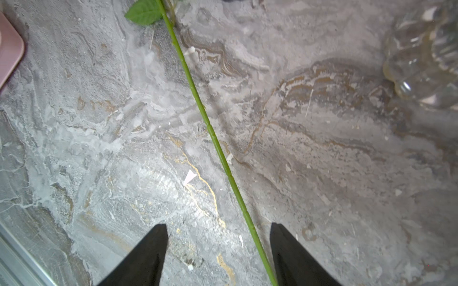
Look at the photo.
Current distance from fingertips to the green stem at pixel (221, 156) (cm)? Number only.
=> 8.0
